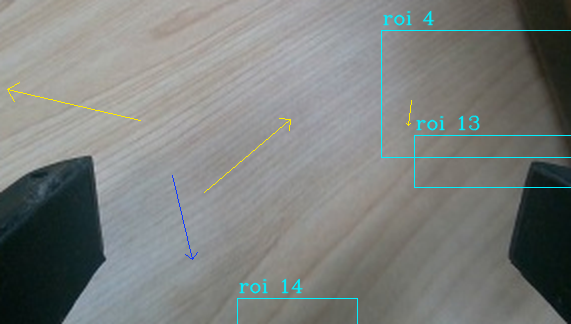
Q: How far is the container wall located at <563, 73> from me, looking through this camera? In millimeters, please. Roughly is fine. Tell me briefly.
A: 167 mm or so.
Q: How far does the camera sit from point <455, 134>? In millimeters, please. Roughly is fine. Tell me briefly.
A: It's roughly 154 mm from the lens.
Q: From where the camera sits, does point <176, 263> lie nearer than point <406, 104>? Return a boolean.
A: true
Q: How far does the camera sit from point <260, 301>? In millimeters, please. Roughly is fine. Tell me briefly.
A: The depth is 129 mm.
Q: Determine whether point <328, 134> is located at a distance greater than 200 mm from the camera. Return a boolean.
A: false
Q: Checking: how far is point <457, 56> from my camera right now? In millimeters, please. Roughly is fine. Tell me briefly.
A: Roughly 168 mm.
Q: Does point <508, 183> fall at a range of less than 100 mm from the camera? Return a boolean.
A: false
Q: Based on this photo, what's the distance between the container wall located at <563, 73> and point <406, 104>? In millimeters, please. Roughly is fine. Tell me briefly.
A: Somewhere around 63 mm.
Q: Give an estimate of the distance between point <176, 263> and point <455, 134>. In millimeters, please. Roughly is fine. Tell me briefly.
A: I'd say 104 mm.
